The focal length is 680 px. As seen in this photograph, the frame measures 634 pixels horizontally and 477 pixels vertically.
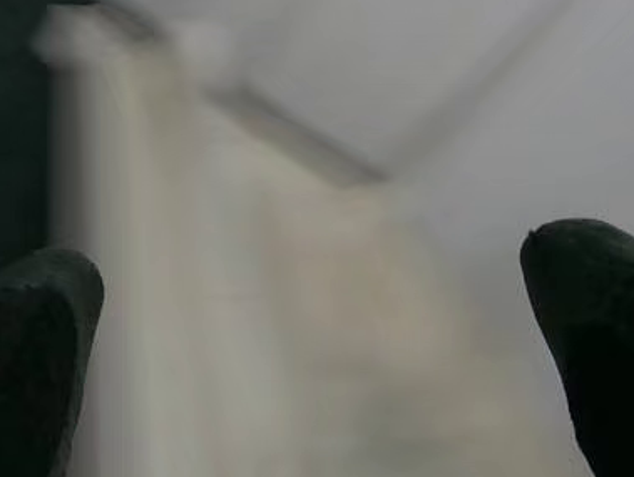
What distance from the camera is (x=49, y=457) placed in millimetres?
75

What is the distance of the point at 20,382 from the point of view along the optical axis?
2.74 inches

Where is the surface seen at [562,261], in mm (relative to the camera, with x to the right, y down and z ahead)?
(31, 3, 90)

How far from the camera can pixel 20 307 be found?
0.242 ft

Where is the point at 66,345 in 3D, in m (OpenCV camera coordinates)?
(-0.029, 0.012, 0.079)

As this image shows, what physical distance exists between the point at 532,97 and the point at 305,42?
292 millimetres

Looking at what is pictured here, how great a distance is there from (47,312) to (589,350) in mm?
62

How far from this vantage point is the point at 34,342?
0.073 m

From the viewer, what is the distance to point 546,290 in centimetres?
9.3

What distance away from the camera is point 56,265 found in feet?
0.291

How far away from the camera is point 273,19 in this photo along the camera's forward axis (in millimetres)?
828

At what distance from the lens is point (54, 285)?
8.2cm

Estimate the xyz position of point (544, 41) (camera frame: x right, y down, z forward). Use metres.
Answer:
(0.277, -0.241, 0.846)

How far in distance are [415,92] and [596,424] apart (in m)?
0.861

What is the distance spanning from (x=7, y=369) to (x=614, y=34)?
0.920 metres

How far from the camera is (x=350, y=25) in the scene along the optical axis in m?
0.848
